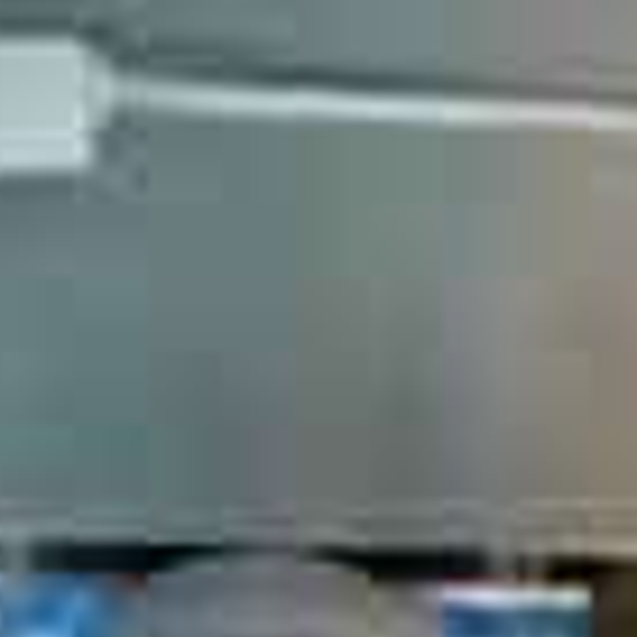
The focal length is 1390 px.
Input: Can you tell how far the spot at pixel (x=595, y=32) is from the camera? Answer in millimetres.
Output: 326 mm, roughly.
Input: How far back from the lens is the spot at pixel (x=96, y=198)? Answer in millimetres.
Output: It's roughly 338 mm from the lens.
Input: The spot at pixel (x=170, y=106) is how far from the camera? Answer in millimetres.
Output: Close to 319 mm.
